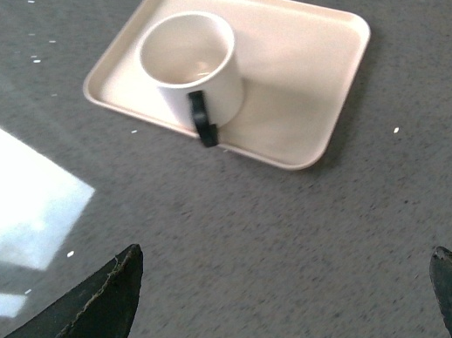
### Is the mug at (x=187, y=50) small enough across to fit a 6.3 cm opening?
No.

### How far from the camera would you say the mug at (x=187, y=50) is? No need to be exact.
37 cm.

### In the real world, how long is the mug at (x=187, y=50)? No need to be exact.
12 cm.

